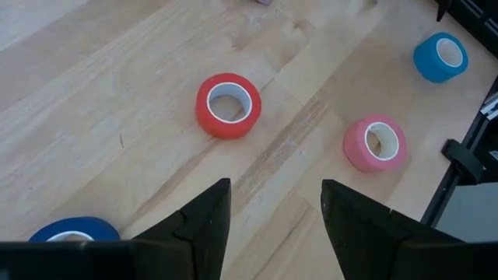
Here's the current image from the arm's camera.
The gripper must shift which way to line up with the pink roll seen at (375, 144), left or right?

right

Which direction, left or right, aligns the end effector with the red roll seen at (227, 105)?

left

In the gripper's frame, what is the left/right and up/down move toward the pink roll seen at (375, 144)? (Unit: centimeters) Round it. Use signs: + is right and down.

(13, 5)

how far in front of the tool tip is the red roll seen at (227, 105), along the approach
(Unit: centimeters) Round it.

16

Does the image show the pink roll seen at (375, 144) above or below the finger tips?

Above.

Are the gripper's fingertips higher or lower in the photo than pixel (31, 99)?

Lower.

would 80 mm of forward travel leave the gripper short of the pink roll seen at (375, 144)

Yes.

